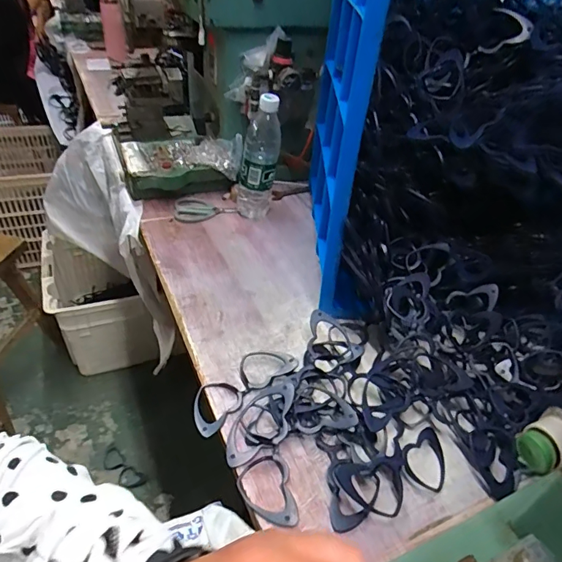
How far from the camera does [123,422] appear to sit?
1.344 meters

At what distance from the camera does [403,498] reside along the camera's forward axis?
48.1 cm

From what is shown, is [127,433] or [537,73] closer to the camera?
[537,73]

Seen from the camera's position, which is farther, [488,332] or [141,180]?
[141,180]

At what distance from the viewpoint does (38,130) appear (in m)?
1.887

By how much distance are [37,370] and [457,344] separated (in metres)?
1.341

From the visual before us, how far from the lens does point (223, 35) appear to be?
80.9cm

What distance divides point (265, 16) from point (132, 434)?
114.9cm

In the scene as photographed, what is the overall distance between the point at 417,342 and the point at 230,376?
25.3 centimetres

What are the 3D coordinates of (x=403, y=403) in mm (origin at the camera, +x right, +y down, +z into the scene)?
(147, 146, 535)

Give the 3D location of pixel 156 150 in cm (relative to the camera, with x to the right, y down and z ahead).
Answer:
(-25.6, -26.8, 92.0)

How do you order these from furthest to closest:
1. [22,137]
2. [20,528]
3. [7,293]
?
1. [22,137]
2. [7,293]
3. [20,528]

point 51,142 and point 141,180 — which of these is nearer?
point 141,180

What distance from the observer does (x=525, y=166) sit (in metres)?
0.517

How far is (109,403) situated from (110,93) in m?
0.958

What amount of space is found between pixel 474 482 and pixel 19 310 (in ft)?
5.312

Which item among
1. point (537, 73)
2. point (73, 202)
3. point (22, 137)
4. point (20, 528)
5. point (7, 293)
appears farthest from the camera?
point (22, 137)

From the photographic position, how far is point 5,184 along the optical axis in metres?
1.551

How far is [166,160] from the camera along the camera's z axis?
920 millimetres

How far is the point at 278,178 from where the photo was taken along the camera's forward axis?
0.996m

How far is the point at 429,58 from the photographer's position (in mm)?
613

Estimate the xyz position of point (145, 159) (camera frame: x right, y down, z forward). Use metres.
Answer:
(-0.274, -0.245, 0.904)

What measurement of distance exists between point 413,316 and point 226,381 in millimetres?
269
